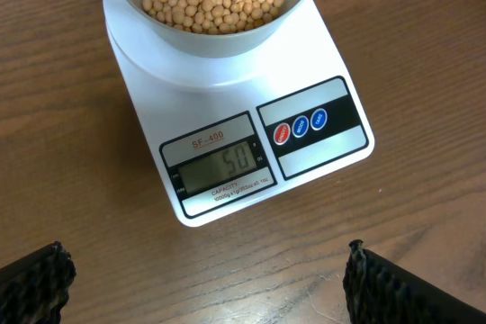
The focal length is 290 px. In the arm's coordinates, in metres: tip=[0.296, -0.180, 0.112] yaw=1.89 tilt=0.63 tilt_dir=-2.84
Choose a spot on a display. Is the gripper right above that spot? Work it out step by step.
Display: pixel (229, 162)
Spot straight below the gripper: (207, 238)
Offset right in the picture ~ 0.015 m
Offset up in the picture ~ 0.053 m
Picture right, in the arm's axes = (cos(yaw), sin(yaw)) = (cos(1.89), sin(1.89)) = (-0.314, 0.949)
Picture up, in the arm's axes = (-sin(yaw), cos(yaw)) = (-0.949, -0.314)
Move = offset right * picture right + offset up * picture up = 0.015 * (-0.314, 0.949) + 0.053 * (-0.949, -0.314) = (-0.055, -0.002) m
Target = tip + move = (0.296, -0.180) + (-0.055, -0.002) = (0.241, -0.182) m
Distance to move = sqrt((-0.055)**2 + (-0.002)**2) = 0.055 m
Lined up (within 0.02 m)? 0.055 >= 0.02, so no
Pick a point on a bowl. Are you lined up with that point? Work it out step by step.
Bowl: pixel (203, 45)
Spot straight below the gripper: (207, 238)
Offset right in the picture ~ -0.003 m
Offset up in the picture ~ 0.114 m
Picture right, in the arm's axes = (cos(yaw), sin(yaw)) = (cos(1.89), sin(1.89)) = (-0.314, 0.949)
Picture up, in the arm's axes = (-sin(yaw), cos(yaw)) = (-0.949, -0.314)
Move = offset right * picture right + offset up * picture up = -0.003 * (-0.314, 0.949) + 0.114 * (-0.949, -0.314) = (-0.107, -0.039) m
Target = tip + move = (0.296, -0.180) + (-0.107, -0.039) = (0.189, -0.219) m
Distance to move = sqrt((-0.107)**2 + (-0.039)**2) = 0.114 m
Lined up (within 0.02 m)? 0.114 >= 0.02, so no
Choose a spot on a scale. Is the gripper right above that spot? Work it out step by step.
Scale: pixel (254, 121)
Spot straight below the gripper: (207, 238)
Offset right in the picture ~ 0.032 m
Offset up in the picture ~ 0.082 m
Picture right, in the arm's axes = (cos(yaw), sin(yaw)) = (cos(1.89), sin(1.89)) = (-0.314, 0.949)
Picture up, in the arm's axes = (-sin(yaw), cos(yaw)) = (-0.949, -0.314)
Move = offset right * picture right + offset up * picture up = 0.032 * (-0.314, 0.949) + 0.082 * (-0.949, -0.314) = (-0.088, 0.005) m
Target = tip + move = (0.296, -0.180) + (-0.088, 0.005) = (0.208, -0.175) m
Distance to move = sqrt((-0.088)**2 + 0.005**2) = 0.088 m
Lined up (within 0.02 m)? 0.088 >= 0.02, so no
